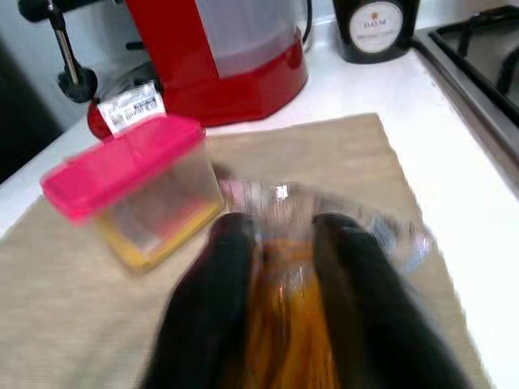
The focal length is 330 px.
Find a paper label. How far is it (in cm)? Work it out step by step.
Location: (141, 103)
Endpoints: (103, 119), (161, 96)
Size in the image = sqrt((161 - 103)^2 + (119 - 96)^2) = 62 px
True size: about 6.4 cm
Depth = focal length * true size / size in the image = 330 * 6.4 / 62 = 34.1 cm
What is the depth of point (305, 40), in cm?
41.2
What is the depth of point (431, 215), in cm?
19.4
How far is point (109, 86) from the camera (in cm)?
41.5
